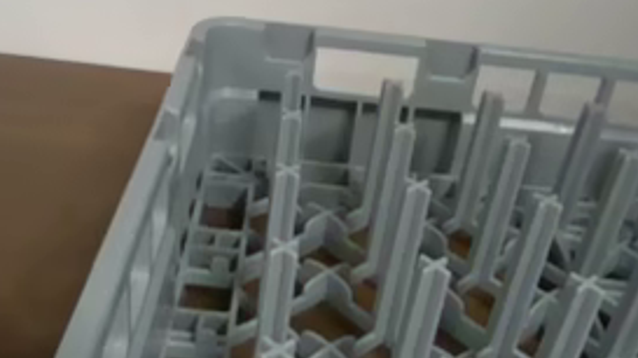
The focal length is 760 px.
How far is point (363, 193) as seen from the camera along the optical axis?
0.453m

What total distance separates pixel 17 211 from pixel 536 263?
0.929ft

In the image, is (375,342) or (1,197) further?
(1,197)

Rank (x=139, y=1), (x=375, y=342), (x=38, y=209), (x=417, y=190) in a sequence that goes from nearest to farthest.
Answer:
(x=417, y=190), (x=375, y=342), (x=38, y=209), (x=139, y=1)

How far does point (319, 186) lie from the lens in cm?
45.0

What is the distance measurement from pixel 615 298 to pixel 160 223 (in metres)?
0.244

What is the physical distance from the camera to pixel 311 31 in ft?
1.476

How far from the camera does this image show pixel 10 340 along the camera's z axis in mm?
338

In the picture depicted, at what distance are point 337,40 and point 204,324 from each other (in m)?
0.192

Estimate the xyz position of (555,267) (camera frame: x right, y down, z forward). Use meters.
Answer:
(0.125, 0.047, 0.423)

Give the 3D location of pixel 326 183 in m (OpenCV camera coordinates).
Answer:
(0.003, 0.003, 0.466)

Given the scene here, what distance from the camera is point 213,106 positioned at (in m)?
0.448

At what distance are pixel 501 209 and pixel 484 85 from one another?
0.357 ft

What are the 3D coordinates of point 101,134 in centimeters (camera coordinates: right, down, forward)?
(-15.4, -3.1, 52.2)

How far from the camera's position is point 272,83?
1.493 feet

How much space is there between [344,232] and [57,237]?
0.525 ft

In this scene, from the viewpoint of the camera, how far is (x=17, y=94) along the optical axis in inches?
22.03

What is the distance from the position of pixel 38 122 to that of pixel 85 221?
0.131 meters

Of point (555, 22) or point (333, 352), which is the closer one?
point (333, 352)

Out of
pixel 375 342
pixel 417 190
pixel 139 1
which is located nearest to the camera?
pixel 417 190

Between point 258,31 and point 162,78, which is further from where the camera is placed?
point 162,78

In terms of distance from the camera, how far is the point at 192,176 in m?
0.393

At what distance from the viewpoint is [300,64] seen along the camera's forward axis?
45.5cm
